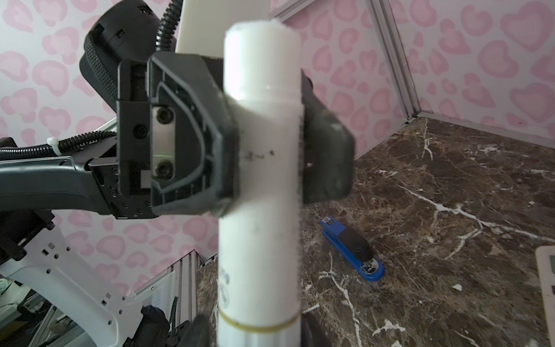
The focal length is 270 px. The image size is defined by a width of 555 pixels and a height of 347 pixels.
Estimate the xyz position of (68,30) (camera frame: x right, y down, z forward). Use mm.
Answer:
(-447, -286, 522)

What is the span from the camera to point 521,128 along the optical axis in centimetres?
57.7

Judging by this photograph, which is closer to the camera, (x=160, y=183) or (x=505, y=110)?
(x=160, y=183)

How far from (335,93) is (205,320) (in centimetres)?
72.9

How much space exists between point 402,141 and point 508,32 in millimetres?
280

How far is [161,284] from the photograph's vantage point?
2.403 ft

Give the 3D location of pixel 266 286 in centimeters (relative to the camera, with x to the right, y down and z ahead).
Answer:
(-0.3, 2.8, 7.6)

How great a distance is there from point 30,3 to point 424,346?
2.856 ft

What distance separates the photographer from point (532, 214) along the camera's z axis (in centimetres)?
44.1

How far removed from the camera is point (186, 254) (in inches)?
30.64

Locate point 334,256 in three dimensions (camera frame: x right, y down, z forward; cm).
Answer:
(10.5, 14.5, 54.4)

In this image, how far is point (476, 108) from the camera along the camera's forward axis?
0.639 meters

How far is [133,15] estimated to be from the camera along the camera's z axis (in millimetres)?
174

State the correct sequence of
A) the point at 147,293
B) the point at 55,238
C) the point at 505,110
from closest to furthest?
1. the point at 55,238
2. the point at 505,110
3. the point at 147,293

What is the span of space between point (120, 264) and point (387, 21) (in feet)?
3.022

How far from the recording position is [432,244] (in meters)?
0.475

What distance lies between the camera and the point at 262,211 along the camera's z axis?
0.074m

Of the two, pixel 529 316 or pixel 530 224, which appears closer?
pixel 529 316

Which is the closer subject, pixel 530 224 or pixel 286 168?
pixel 286 168

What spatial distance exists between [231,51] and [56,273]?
419 millimetres

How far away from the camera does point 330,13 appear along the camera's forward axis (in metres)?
0.672

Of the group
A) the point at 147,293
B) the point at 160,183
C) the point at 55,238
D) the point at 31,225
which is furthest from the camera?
the point at 147,293

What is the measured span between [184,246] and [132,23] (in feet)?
2.235
